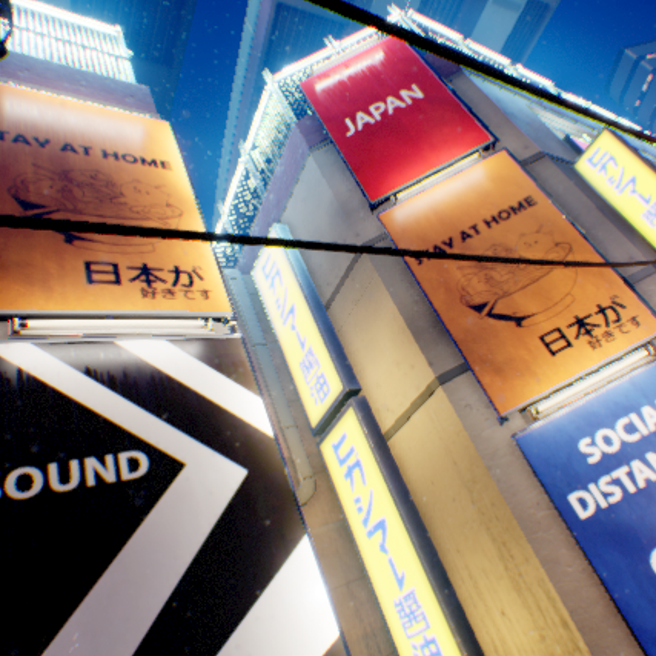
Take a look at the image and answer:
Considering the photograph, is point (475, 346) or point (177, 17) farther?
point (177, 17)

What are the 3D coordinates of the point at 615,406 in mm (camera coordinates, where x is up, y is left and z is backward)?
(-1048, -3849, -6173)

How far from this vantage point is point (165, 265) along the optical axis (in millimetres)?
6467

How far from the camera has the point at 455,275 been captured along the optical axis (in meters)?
7.87

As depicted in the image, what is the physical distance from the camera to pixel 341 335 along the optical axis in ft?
31.6

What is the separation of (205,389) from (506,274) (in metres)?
4.90

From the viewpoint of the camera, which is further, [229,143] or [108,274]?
[229,143]

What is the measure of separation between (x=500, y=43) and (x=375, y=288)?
20.7 meters

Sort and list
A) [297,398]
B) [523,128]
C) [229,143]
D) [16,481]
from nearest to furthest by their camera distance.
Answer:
[16,481]
[523,128]
[297,398]
[229,143]

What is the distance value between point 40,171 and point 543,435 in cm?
735

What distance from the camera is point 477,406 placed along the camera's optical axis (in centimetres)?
702

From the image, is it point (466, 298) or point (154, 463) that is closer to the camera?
point (154, 463)

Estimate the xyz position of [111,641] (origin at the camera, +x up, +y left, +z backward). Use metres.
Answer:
(-2.25, 1.53, -3.79)

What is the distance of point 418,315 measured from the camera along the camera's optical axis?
26.3ft

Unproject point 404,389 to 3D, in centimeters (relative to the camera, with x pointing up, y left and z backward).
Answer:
(-101, -130, -806)

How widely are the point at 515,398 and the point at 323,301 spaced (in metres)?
4.71

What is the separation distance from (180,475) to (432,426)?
4051 millimetres

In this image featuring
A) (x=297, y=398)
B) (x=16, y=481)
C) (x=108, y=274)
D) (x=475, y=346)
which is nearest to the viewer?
(x=16, y=481)

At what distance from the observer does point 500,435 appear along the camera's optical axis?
22.1 ft

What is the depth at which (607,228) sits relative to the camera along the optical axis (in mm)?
7568

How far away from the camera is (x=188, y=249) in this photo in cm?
682

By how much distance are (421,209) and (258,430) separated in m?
5.22

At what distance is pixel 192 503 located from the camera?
15.2 ft
